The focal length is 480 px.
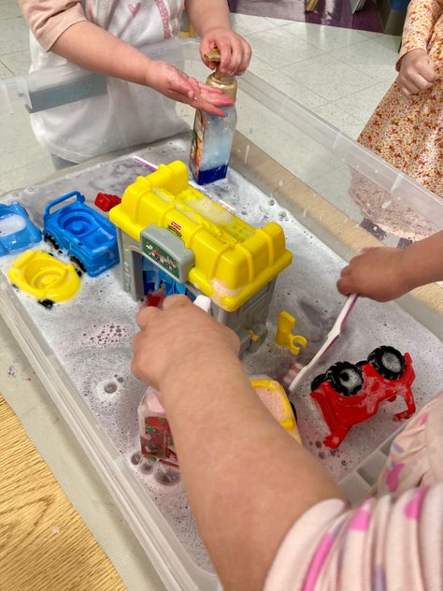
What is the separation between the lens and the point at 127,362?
1.94 feet

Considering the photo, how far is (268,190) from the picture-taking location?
0.82 m

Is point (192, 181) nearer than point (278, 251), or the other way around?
point (278, 251)

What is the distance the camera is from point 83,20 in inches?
23.6

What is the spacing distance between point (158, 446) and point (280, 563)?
10.9 inches

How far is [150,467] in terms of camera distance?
51 centimetres

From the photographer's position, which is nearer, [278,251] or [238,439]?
[238,439]

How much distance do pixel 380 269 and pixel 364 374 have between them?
0.12 m

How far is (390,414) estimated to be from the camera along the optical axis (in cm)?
59

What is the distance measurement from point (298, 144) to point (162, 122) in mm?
241

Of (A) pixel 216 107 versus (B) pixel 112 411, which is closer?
(B) pixel 112 411

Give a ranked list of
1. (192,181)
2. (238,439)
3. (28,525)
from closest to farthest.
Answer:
(238,439) < (28,525) < (192,181)

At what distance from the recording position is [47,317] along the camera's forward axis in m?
0.61

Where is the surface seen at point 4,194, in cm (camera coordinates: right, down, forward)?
(-33, -15, 73)

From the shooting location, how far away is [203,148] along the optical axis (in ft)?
2.43

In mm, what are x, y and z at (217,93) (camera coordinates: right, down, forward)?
(-6, -269, 647)

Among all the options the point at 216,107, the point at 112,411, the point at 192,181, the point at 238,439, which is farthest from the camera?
the point at 192,181

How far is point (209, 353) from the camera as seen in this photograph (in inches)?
12.2

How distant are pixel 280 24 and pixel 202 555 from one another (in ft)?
6.36

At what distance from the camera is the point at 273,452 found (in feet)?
0.87

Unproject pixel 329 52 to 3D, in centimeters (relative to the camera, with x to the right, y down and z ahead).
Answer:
(39, -88, 176)

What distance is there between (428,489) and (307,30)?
6.58 ft
